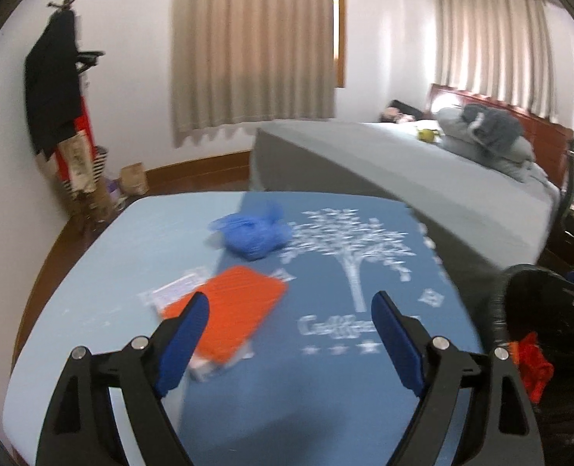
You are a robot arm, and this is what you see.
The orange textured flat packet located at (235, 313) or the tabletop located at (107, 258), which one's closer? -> the orange textured flat packet
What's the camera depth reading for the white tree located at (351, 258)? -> approximately 310 mm
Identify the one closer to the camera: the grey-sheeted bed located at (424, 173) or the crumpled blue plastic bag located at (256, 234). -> the crumpled blue plastic bag
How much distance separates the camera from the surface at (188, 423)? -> approximately 135 mm
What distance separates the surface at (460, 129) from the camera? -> approximately 1150 mm
